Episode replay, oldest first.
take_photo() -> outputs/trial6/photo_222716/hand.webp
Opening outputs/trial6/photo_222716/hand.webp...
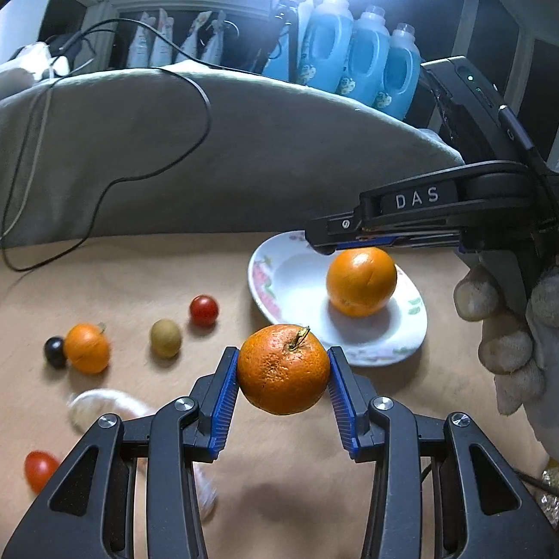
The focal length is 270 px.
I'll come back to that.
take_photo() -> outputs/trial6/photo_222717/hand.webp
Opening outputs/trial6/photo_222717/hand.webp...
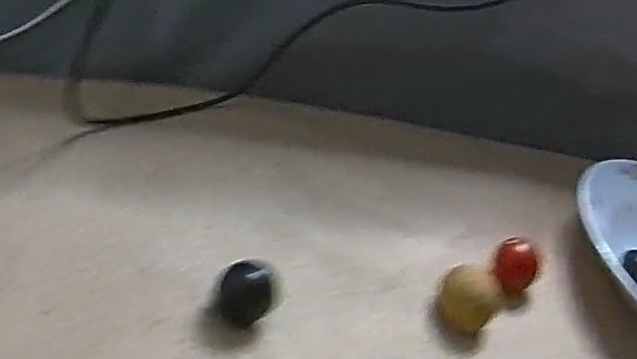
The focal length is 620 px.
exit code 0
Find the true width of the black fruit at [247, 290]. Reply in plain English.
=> About 27 mm, judging by the image.
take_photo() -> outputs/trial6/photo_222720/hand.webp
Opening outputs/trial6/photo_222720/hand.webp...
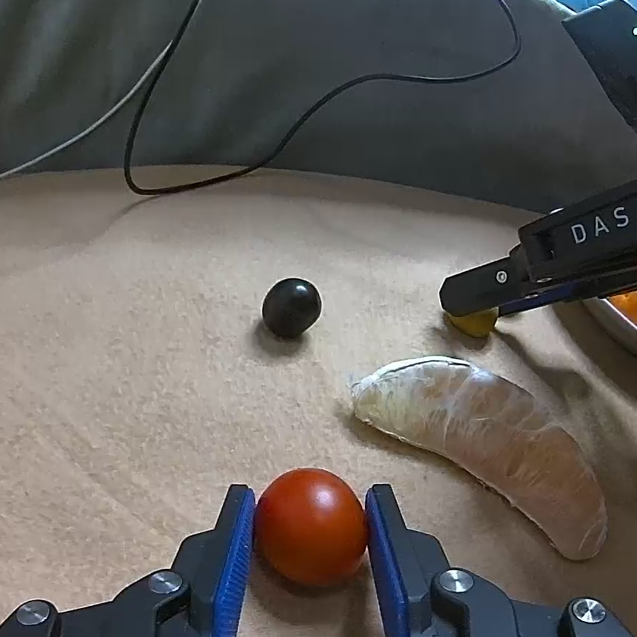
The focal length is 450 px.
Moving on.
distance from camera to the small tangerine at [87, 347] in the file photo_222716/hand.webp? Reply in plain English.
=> It's about 133 mm away.
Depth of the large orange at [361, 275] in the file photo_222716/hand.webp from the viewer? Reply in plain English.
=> Depth: 210 mm.
